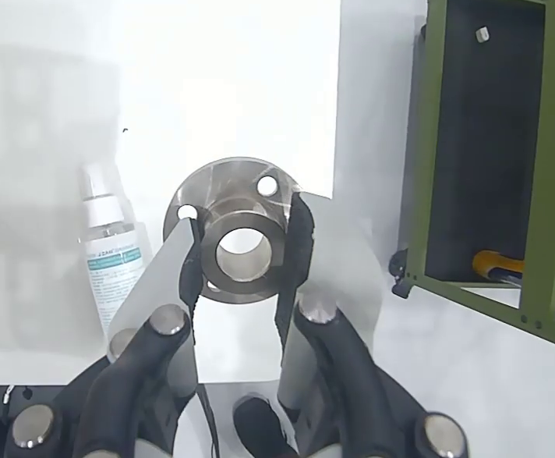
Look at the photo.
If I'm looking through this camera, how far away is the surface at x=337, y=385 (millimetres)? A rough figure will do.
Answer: ~76 mm
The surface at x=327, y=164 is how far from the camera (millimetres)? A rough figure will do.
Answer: ~303 mm
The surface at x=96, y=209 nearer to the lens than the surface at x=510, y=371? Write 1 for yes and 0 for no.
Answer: 1
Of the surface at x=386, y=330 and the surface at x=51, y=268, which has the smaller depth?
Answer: The surface at x=51, y=268
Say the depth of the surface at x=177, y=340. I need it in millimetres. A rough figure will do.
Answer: ~83 mm
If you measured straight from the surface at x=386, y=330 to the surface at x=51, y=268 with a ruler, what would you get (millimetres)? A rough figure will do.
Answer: ~935 mm
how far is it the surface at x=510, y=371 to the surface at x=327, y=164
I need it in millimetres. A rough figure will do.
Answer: ~1164 mm
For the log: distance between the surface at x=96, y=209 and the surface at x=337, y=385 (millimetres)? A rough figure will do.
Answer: ~239 mm
